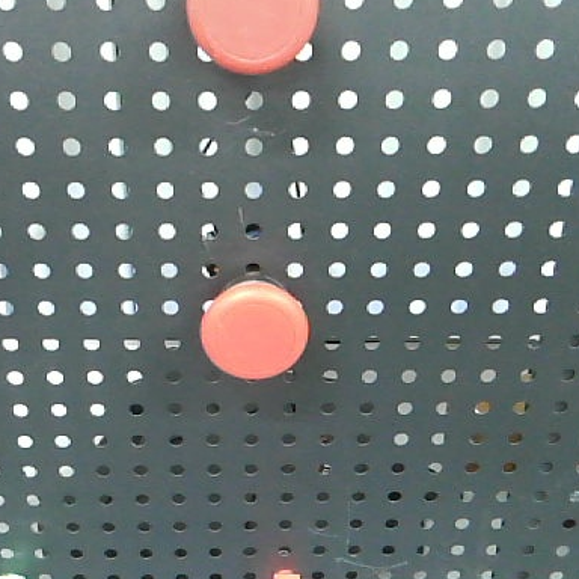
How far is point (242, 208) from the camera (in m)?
0.268
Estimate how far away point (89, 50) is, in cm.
24.3
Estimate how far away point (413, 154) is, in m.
0.258
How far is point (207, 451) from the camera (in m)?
0.315
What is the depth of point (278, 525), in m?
0.333
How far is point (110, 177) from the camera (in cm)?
26.1
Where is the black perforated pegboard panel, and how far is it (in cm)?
(45, 136), 25.5 cm
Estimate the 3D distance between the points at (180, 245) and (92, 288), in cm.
3.8
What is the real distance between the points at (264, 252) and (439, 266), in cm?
6.5
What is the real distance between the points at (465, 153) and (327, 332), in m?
0.083
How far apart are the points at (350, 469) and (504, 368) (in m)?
0.077
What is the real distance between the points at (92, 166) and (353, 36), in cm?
9.8
